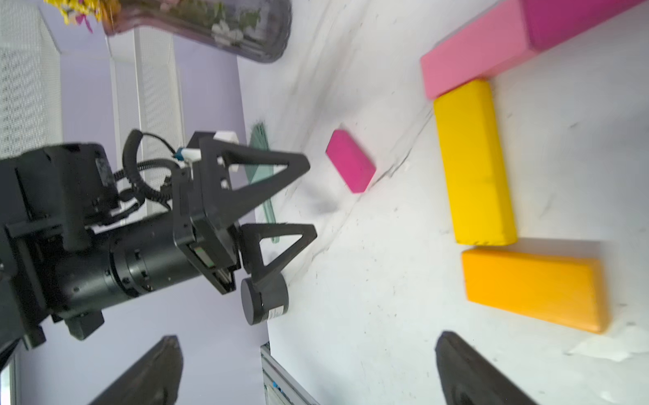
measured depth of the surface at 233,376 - 585 millimeters
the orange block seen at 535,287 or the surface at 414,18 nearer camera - the orange block seen at 535,287
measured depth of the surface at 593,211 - 142 millimeters
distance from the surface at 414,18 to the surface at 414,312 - 217 millimeters
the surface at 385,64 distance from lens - 238 millimeters
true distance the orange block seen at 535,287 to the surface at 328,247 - 217 millimeters
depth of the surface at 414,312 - 238 millimeters
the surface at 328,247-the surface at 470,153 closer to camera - the surface at 470,153
